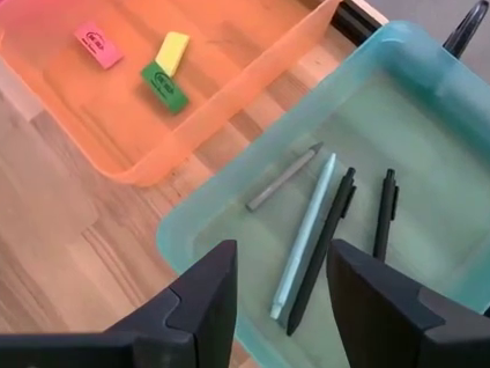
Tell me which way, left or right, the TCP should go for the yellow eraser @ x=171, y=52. Left, I think.
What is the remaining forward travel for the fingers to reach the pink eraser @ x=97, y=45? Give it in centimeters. It's 28.6 cm.
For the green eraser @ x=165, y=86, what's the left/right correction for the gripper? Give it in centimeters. Something like 8.9 cm left.
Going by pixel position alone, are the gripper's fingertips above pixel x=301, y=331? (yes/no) Yes.
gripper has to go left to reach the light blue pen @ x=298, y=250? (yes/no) No.
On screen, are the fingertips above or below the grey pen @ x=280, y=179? In the frame, the fingertips are below the grey pen @ x=280, y=179.
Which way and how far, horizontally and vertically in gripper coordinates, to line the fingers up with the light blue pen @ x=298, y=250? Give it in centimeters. It's 2.8 cm right and 9.8 cm down in the gripper's frame.
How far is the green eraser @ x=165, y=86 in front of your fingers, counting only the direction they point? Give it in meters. Roughly 0.254 m ahead of the tips.
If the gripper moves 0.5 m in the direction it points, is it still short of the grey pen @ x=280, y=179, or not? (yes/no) No.
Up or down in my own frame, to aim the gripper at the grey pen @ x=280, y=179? In the gripper frame, pointing straight at the grey pen @ x=280, y=179 requires the gripper to move down.
